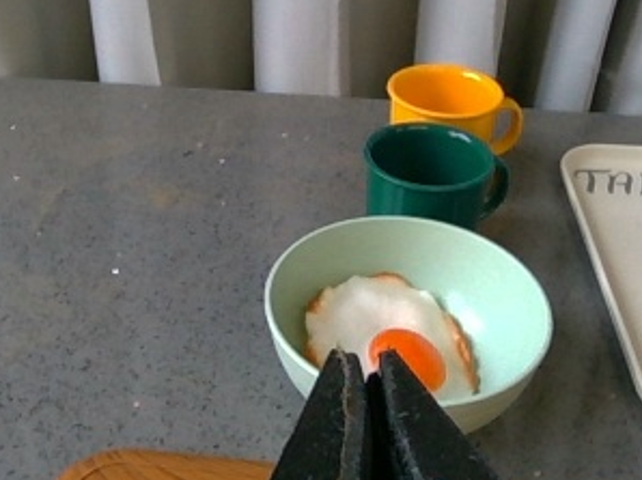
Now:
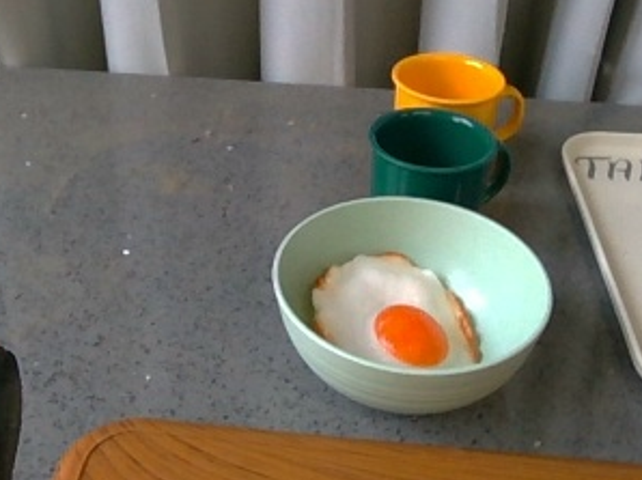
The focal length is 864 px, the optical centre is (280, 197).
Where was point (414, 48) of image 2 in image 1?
[410, 58]
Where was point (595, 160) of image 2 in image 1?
[595, 173]
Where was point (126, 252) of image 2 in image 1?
[115, 272]
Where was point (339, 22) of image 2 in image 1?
[333, 32]
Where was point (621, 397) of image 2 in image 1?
[623, 423]
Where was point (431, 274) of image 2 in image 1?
[428, 295]
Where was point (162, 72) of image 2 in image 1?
[154, 81]
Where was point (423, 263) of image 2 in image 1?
[419, 284]
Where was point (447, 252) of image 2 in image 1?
[443, 273]
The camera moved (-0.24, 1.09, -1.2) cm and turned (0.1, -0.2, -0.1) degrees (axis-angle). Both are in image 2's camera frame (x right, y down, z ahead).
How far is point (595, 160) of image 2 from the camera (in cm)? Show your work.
Match in image 1: (595, 173)
Lens distortion: small
Corrected for the turn = (595, 173) rotated by (-0.1, 0.2, 0.1) degrees = (598, 175)
Disparity in y = 175 - 160 = 15 px
Pixels from centre = 175 - 197 = -22 px
Depth = (focal length * move down - pixels from centre * move ahead) / disparity = (864 * 1.09 - (-22) * (-1.2)) / 15 = (941.76 - 26.4) / 15 = 915.36 / 15 = 61.0 cm
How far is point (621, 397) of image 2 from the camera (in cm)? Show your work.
Match in image 1: (623, 423)
Lens distortion: small
Corrected for the turn = (623, 423) rotated by (-0.1, 0.2, 0.1) degrees = (626, 426)
Disparity in y = 426 - 397 = 29 px
Pixels from centre = 426 - 197 = 229 px
Depth = (focal length * move down - pixels from centre * move ahead) / disparity = (864 * 1.09 - 229 * (-1.2)) / 29 = (941.76 - (-274.8)) / 29 = 1216.56 / 29 = 42.0 cm
